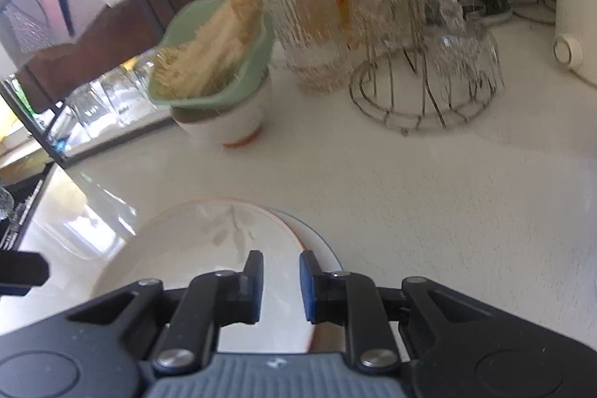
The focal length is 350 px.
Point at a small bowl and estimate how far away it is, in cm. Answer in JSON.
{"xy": [235, 128], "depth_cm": 34.5}
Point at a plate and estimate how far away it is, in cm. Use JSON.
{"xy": [198, 237], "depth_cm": 27.5}
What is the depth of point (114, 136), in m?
0.484
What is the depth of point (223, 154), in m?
0.389
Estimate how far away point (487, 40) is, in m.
0.242
